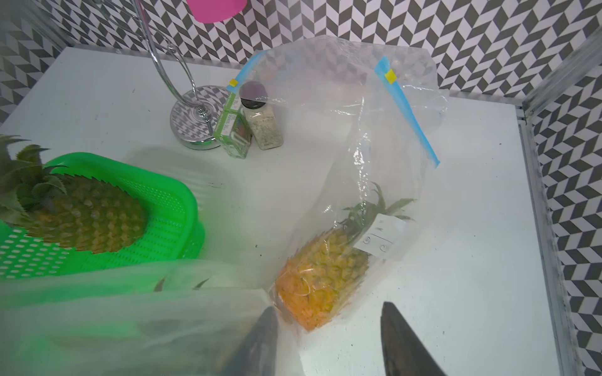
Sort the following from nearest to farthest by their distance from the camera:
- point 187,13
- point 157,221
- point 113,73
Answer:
point 157,221
point 187,13
point 113,73

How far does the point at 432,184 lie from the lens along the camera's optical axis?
38.9cm

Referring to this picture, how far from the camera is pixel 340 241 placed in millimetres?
276

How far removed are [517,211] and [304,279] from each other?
398mm

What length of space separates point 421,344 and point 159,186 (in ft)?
1.164

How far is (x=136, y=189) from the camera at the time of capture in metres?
0.333

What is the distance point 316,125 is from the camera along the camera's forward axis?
446mm

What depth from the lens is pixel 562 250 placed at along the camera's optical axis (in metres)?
0.355

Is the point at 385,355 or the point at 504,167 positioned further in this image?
the point at 504,167

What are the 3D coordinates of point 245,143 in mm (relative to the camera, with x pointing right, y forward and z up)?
(-132, 417, 96)

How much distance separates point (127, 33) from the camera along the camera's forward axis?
50.7 cm

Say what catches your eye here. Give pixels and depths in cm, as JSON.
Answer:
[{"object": "green carton", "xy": [234, 133], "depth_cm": 37.4}, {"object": "chrome stand", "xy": [196, 121], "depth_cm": 43.7}, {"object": "spice jar", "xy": [264, 123], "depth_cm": 37.2}]

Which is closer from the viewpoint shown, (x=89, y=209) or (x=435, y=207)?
(x=89, y=209)

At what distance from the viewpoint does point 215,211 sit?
38.3 centimetres

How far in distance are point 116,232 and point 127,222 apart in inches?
0.71

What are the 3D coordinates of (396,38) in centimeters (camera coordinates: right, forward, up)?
(16.7, 41.7, 29.0)

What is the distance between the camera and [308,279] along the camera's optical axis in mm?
259

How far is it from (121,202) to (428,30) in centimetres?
59.8
